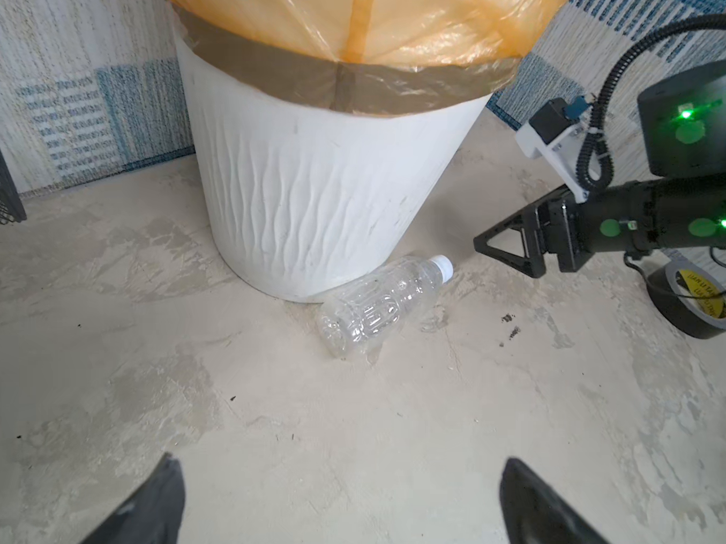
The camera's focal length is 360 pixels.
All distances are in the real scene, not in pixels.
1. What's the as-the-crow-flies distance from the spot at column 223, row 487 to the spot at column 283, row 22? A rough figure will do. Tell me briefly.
They're about 12 inches apart.
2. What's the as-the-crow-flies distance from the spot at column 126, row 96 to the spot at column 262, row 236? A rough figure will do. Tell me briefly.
They're about 10 inches apart.
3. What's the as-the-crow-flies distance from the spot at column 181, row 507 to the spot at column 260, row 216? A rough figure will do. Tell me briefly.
They're about 8 inches apart.
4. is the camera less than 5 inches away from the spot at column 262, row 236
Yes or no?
No
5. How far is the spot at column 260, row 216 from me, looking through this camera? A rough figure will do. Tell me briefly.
I'd say 11 inches.
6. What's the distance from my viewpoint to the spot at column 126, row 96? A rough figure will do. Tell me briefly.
15 inches from the camera.
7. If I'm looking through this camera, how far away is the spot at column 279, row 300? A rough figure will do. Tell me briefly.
It's roughly 15 inches from the lens.
